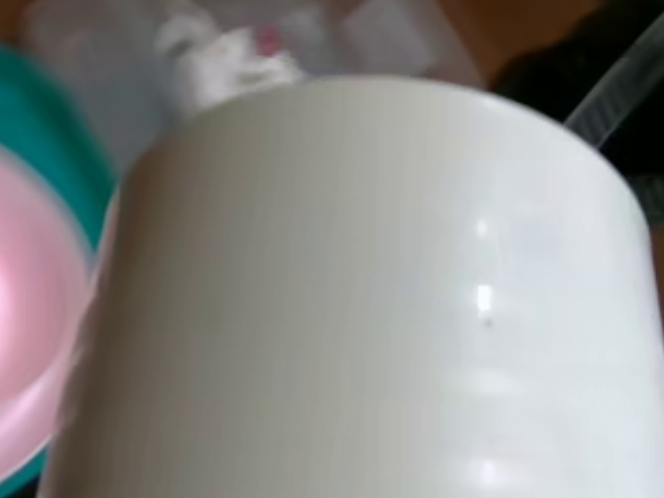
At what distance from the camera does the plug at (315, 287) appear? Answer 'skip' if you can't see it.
skip
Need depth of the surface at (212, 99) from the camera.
46 cm
